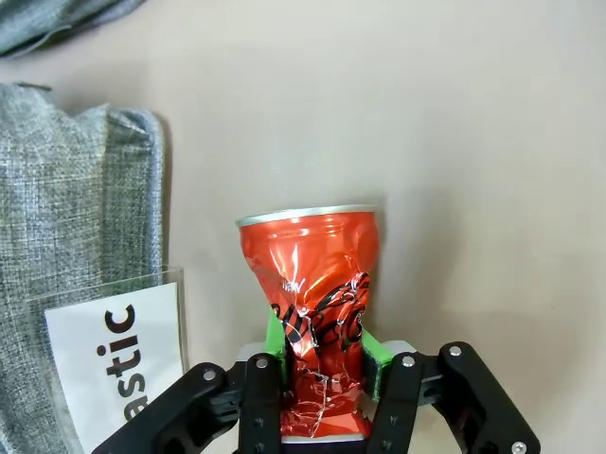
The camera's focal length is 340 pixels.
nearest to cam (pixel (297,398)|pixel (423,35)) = pixel (297,398)
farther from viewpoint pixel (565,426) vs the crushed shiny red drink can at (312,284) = pixel (565,426)
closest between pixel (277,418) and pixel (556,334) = pixel (277,418)
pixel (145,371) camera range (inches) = 6.0
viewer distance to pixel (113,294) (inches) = 5.4
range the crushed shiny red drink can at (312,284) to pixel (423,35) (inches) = 4.6
